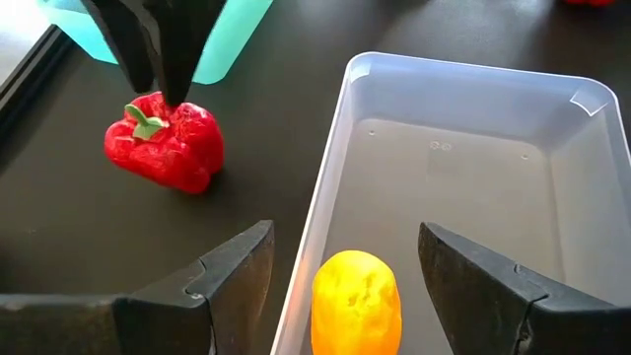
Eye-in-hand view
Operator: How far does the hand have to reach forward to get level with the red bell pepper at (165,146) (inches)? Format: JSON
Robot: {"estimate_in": 4.5}
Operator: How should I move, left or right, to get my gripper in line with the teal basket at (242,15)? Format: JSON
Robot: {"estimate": "left"}
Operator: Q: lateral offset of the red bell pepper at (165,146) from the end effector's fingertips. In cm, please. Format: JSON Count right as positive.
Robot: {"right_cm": -11.4}
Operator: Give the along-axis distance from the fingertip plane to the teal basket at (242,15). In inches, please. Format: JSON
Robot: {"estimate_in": 10.5}
